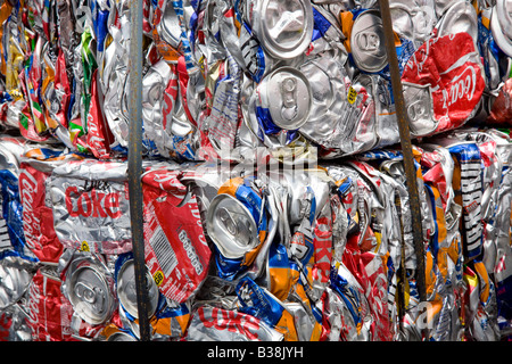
distant one of pixel (17, 263), the crushed aluminum can seen at (173, 236) = pixel (17, 263)
the can lid seen at (231, 226) distance from lens (cm) = 71
lens-to-pixel (232, 226) distance (cm) = 71
the silver aluminum can seen at (229, 327) observed depth (cm) = 71
